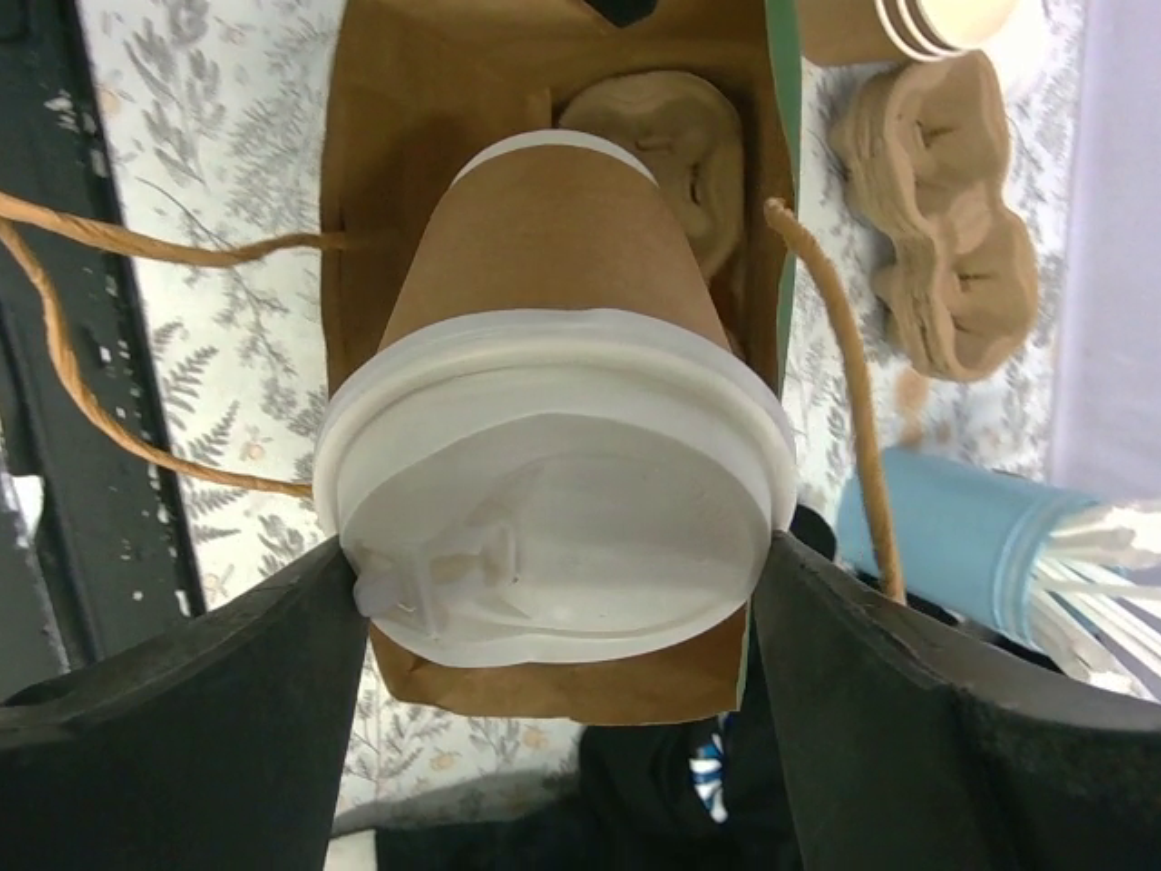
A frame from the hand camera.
the white lid at (556, 479) / the kraft cup at (528, 258) distance (inches): 1.7
grip width for the white lid at (556, 479) (inches): 3.3
